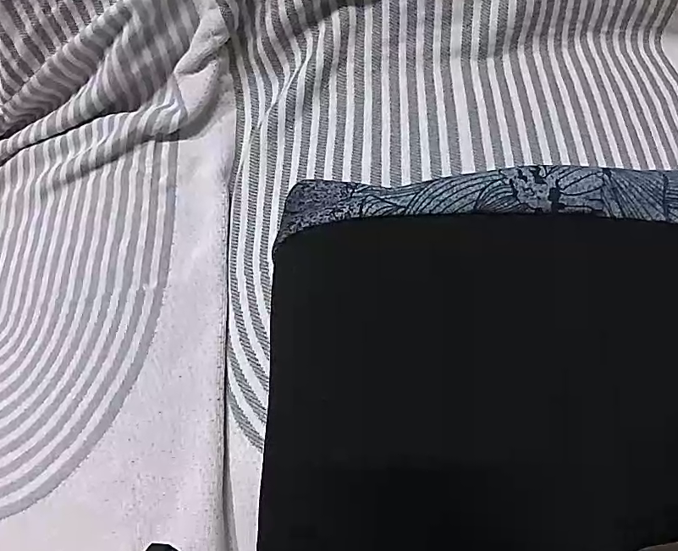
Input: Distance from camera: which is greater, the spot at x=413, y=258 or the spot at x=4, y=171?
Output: the spot at x=4, y=171
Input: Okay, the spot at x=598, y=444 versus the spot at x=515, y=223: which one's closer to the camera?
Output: the spot at x=598, y=444
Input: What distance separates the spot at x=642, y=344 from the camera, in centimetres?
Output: roughly 20.8 centimeters
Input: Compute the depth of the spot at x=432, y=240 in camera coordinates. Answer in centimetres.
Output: roughly 24.1 centimeters
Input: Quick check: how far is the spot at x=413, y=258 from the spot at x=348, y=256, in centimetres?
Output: roughly 3.0 centimeters
